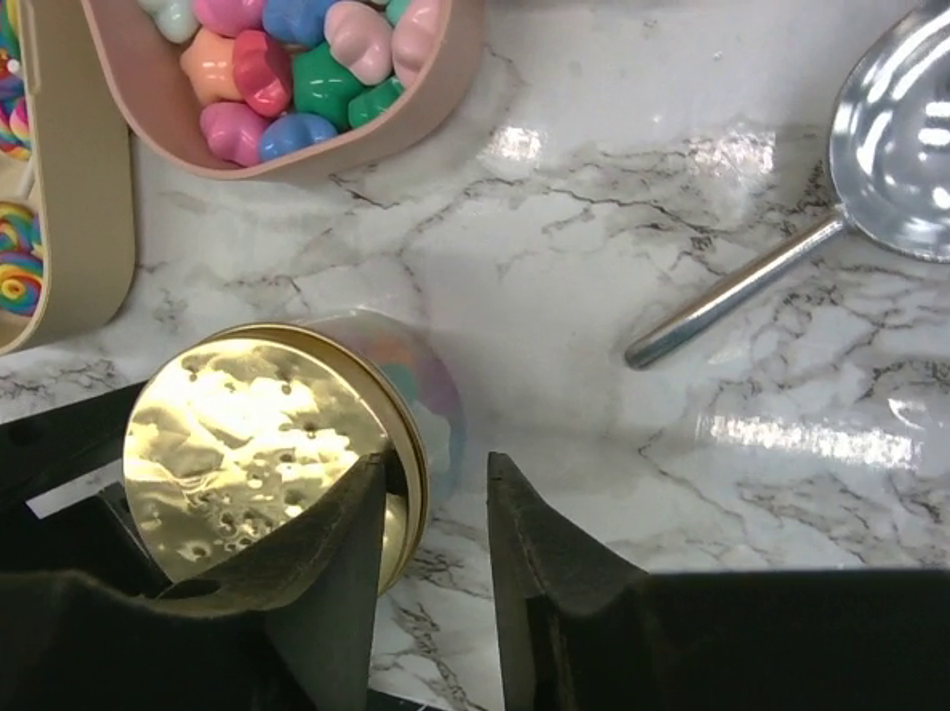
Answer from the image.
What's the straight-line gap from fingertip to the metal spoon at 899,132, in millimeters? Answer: Roughly 138 millimeters
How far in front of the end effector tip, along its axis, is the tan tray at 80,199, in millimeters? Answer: Roughly 92 millimeters
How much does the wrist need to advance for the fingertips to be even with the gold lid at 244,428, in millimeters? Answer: Roughly 13 millimeters
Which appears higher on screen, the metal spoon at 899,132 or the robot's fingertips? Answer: The metal spoon at 899,132
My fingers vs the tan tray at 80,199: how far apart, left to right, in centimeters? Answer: Left by 11.3 centimeters
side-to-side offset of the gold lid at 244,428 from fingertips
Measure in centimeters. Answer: Left by 4.8 centimeters
